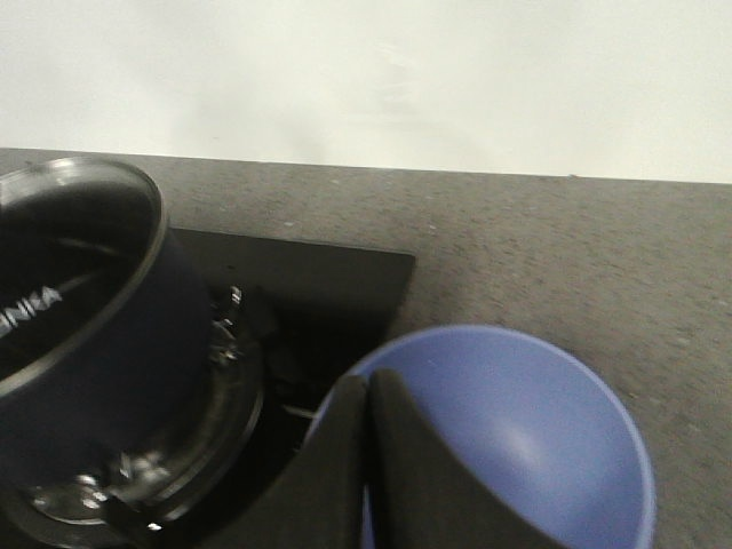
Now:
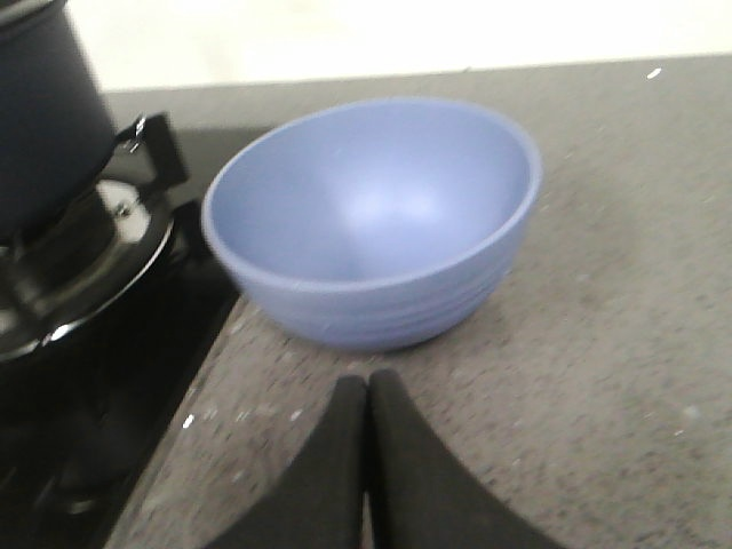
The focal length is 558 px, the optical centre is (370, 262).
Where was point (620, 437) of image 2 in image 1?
out of view
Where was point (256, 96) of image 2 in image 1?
[348, 187]
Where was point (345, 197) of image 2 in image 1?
[442, 410]
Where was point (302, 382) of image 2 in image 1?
out of view
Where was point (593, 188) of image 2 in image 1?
[713, 402]
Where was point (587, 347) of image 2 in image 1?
out of view
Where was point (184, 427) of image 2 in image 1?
out of view
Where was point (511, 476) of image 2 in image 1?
out of view
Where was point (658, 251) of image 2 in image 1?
out of view
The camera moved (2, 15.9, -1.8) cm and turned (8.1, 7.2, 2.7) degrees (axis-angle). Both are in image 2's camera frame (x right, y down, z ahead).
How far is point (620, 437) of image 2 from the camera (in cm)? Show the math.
Match in image 1: out of view, so can't triangulate
Depth by eye ≈ 21.7 cm
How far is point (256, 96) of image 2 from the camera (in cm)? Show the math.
Match in image 1: (348, 187)
Lens distortion: small
Corrected for the turn = (348, 187) rotated by (-8.1, -7.2, -2.7) degrees = (276, 269)
Disparity in y = 269 − 96 = 173 px
Pixels from centre = 269 − 262 = 7 px
Depth = (focal length × move down − pixels from centre × move ahead) / disparity = (558 × 15.9 − 7 × (-1.8)) / 173 = (8872.2 − (-12.6)) / 173 = 8884.8 / 173 = 51.4 cm
